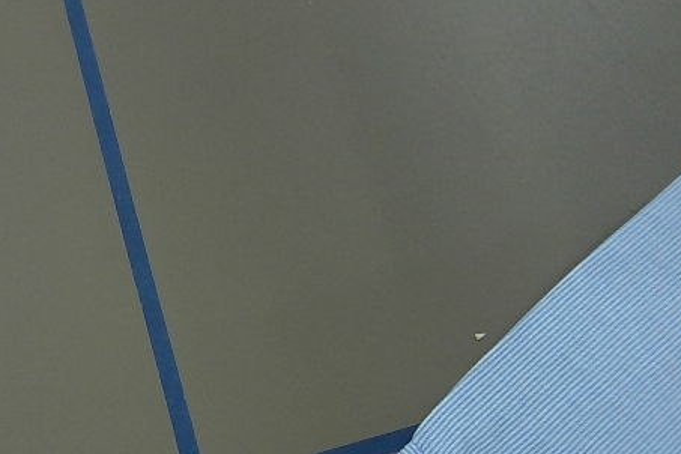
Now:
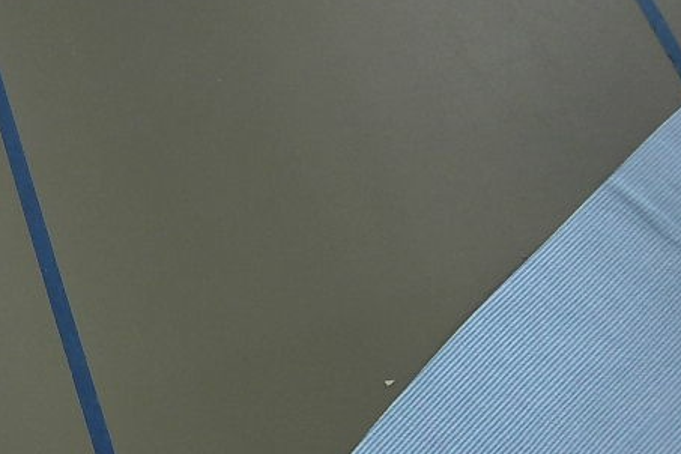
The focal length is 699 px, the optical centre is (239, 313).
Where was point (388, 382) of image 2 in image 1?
[479, 336]
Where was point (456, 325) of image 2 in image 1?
[554, 279]
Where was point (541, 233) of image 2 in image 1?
[653, 186]
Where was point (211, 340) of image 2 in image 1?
[290, 280]
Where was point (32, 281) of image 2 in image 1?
[103, 208]
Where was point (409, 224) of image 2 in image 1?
[510, 168]
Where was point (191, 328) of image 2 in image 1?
[270, 266]
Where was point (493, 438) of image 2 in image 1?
[589, 400]
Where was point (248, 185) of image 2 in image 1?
[337, 117]
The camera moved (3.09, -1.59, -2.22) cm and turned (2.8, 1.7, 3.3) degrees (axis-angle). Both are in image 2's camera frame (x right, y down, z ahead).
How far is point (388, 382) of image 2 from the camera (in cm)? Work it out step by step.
Same point in image 1: (479, 336)
Lens distortion: small
Corrected for the turn = (479, 336) rotated by (-2.8, -1.7, -3.3) degrees = (458, 357)
Shift in x = 458 - 388 = 70 px
Pixels from centre = 458 - 239 = 219 px
Depth = (focal length * move right - pixels from centre * move ahead) / shift = (699 * 3.09 - 219 * (-2.22)) / 70 = (2159.91 - (-486.18)) / 70 = 2646.09 / 70 = 37.8 cm
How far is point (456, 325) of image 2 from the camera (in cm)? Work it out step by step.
Same point in image 1: (554, 279)
Lens distortion: small
Corrected for the turn = (554, 279) rotated by (-2.8, -1.7, -3.3) degrees = (527, 296)
Shift in x = 527 - 456 = 71 px
Pixels from centre = 527 - 239 = 288 px
Depth = (focal length * move right - pixels from centre * move ahead) / shift = (699 * 3.09 - 288 * (-2.22)) / 71 = (2159.91 - (-639.36)) / 71 = 2799.27 / 71 = 39.4 cm
